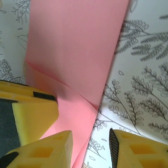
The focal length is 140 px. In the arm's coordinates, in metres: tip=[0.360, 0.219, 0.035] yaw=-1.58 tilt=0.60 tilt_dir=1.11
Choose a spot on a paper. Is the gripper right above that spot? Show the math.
Paper: at (75, 52)
Going straight down, the gripper lands at: (106, 122)
Error right in the picture ≈ -0.028 m
Error up in the picture ≈ 0.057 m
Picture right, in the arm's axes = (cos(yaw), sin(yaw)) = (cos(-1.58), sin(-1.58)) = (-0.009, -1.000)
Picture up, in the arm's axes = (-sin(yaw), cos(yaw)) = (1.000, -0.009)
Move = error right * picture right + error up * picture up = -0.028 * (-0.009, -1.000) + 0.057 * (1.000, -0.009) = (0.057, 0.027) m
Goal = tip + move = (0.360, 0.219) + (0.057, 0.027) = (0.417, 0.246) m
Distance to move = sqrt(0.057^2 + 0.027^2) = 0.063 m
Lined up (within 0.02 m)? 0.063 >= 0.02, so no
